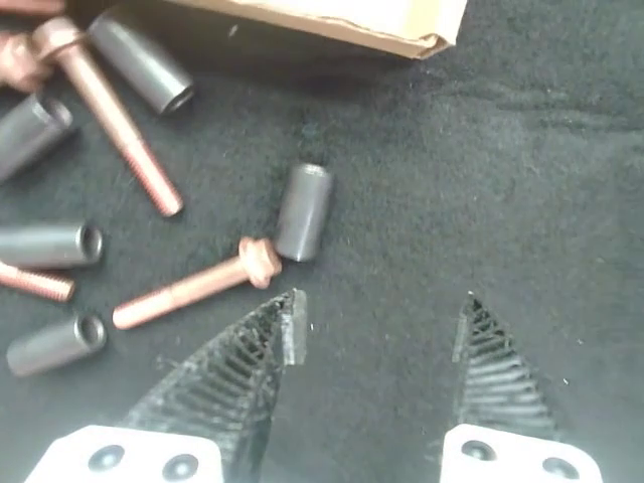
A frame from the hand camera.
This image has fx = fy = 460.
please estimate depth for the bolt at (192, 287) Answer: Somewhere near 18.5 cm.
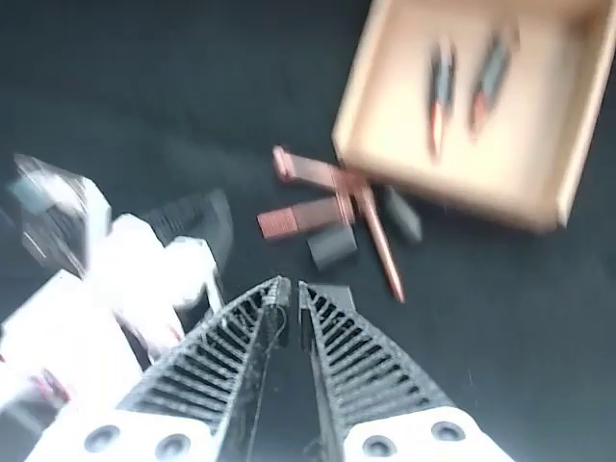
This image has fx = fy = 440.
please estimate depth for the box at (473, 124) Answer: Somewhere near 32.1 cm.
